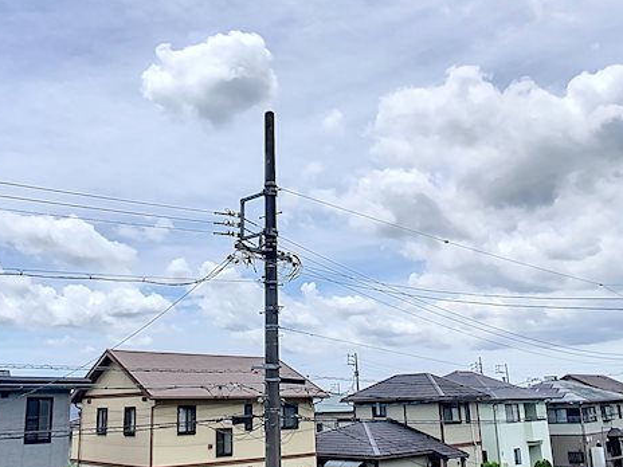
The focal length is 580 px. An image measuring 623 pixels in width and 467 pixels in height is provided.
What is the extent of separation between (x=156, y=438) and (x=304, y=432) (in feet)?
23.3

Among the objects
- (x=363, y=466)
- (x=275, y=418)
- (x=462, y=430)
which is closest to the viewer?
(x=275, y=418)

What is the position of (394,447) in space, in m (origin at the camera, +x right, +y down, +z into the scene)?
(3.45, 9.16, 24.70)

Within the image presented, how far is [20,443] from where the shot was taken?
16098 millimetres

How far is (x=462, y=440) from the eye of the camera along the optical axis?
29.5 metres

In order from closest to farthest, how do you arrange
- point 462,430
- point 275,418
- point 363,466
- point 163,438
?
point 275,418
point 163,438
point 363,466
point 462,430

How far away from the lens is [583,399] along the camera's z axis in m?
36.8

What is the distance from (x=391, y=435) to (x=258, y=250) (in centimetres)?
1902

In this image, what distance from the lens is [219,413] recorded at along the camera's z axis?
2177cm

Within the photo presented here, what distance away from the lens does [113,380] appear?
890 inches

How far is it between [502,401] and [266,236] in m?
26.2

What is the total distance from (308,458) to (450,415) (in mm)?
8607

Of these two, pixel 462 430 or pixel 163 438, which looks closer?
pixel 163 438

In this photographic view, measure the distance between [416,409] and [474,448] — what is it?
12.0 ft

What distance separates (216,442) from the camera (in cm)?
2128

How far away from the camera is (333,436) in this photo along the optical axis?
26708 mm

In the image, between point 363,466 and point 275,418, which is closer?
point 275,418

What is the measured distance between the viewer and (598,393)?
4029 cm

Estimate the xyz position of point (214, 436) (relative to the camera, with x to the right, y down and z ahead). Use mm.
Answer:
(-3685, 7675, 21256)

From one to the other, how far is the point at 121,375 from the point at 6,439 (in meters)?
6.38

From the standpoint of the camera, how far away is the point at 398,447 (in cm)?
2484

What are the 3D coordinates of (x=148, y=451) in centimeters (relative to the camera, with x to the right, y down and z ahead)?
(-576, 771, 1970)

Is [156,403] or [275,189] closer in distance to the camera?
[275,189]
